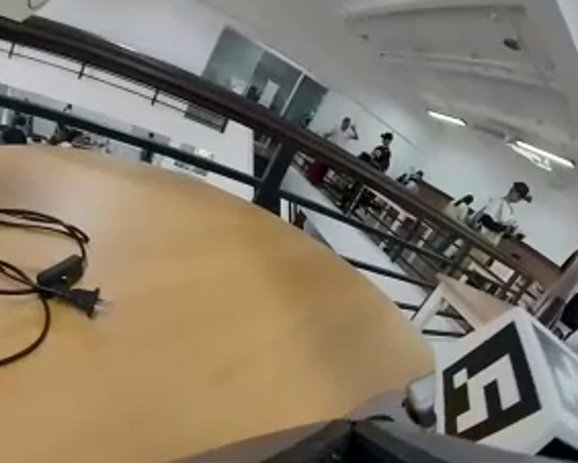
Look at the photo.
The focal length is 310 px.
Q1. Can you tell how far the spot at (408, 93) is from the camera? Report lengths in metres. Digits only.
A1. 5.9

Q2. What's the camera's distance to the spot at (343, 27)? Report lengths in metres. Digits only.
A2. 5.6

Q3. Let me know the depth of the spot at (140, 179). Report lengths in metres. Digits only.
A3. 0.7

